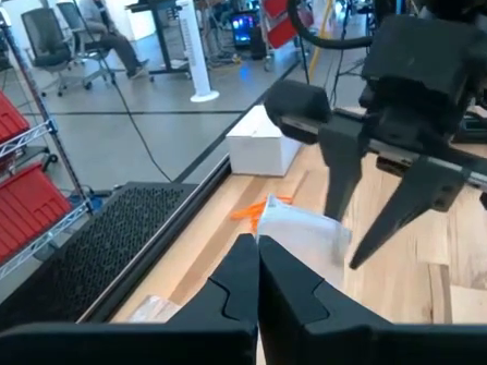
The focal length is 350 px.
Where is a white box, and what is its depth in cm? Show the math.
Position in the image: (262, 149)
Edges: (235, 126), (284, 175)
Size in pixels = √((284 - 235)² + (175 - 126)²) = 69 px
Real size ≈ 12.5 cm
Depth = focal length · real size / size in pixels = 350 · 12.5 / 69 = 63.4 cm
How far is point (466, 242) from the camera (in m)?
0.430
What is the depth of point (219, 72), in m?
4.228
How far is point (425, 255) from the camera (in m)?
0.425
